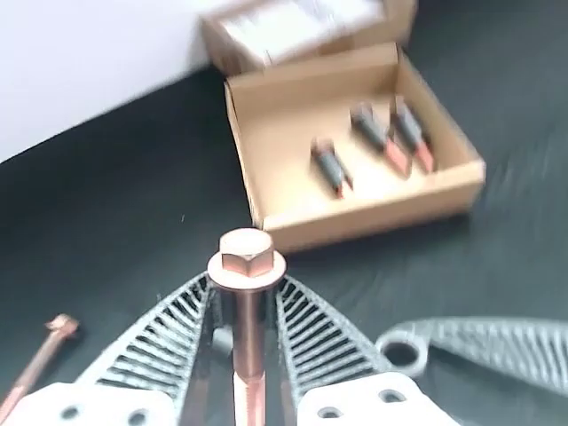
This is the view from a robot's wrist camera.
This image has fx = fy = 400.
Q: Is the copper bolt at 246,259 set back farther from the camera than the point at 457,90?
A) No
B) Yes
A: A
